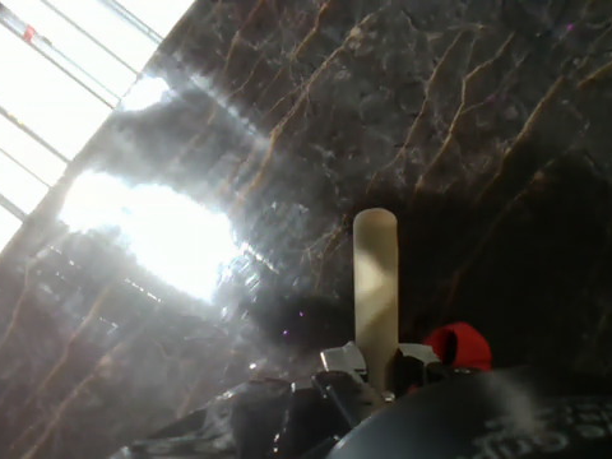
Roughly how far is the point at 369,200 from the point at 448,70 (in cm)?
9.6

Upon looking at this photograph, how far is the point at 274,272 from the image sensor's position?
363 mm

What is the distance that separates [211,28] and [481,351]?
0.261 meters

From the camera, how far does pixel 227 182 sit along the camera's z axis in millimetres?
361

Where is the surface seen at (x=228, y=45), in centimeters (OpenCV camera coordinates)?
(-4.8, -11.5, 36.1)

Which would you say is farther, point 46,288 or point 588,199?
point 588,199

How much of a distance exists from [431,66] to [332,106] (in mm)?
67

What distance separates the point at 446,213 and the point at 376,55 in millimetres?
109

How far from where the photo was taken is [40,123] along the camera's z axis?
1.160ft

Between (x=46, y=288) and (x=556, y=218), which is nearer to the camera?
(x=46, y=288)

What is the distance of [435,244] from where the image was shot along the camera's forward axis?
371mm

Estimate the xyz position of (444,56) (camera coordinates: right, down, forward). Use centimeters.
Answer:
(8.7, -10.9, 37.0)

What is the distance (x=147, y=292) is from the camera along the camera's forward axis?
14.07 inches

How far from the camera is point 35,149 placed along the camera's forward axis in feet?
1.159

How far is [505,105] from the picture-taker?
0.373 metres

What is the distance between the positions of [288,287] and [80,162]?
152mm

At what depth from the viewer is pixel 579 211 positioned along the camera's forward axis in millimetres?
378

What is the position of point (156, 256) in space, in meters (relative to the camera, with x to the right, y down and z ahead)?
(-0.094, 0.017, 0.358)

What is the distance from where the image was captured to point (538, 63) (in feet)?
1.228

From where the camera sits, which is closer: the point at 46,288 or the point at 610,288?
the point at 46,288

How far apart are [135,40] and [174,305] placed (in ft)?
0.550
